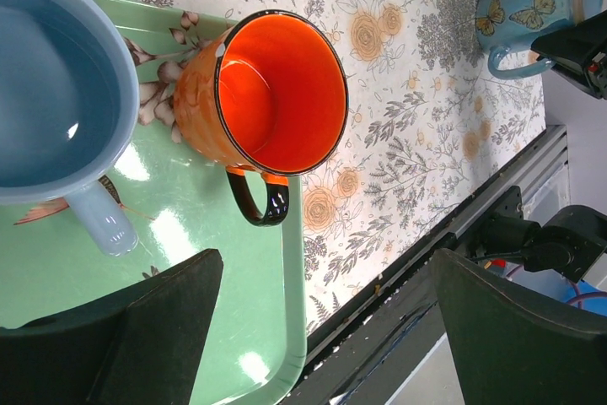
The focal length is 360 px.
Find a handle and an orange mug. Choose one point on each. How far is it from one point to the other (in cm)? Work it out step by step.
Handle: at (94, 207), depth ~ 15.8 cm
Orange mug: at (261, 101), depth ~ 27.7 cm
Offset across the image ~ 9.5 cm
Depth offset = 27.7 - 15.8 = 11.9 cm
Straight-line distance = sqrt(offset across the image**2 + depth offset**2) = sqrt(9.5**2 + 11.9**2) = 15.2 cm
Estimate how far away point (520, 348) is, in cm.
8.0
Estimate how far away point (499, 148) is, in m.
0.54
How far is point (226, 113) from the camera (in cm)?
26.3
